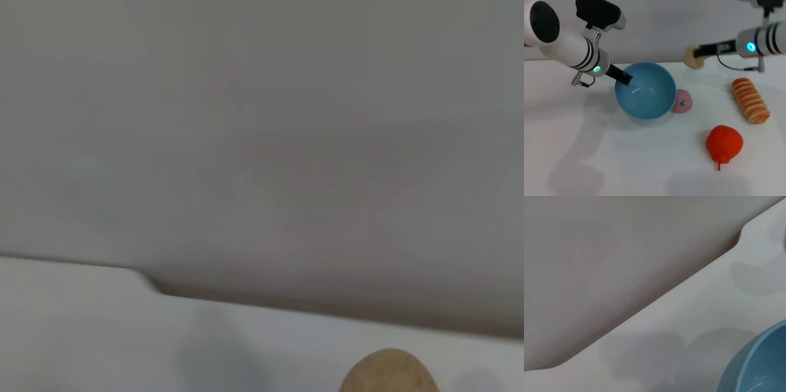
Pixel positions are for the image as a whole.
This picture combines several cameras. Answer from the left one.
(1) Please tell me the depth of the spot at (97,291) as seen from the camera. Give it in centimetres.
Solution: Depth: 50.2 centimetres.
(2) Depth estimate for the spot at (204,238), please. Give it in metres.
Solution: It's 0.408 metres away.
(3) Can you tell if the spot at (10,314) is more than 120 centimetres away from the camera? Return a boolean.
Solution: false
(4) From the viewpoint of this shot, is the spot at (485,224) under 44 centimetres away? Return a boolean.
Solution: true
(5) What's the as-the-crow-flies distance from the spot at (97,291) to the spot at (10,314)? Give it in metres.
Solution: Just about 0.101 metres.
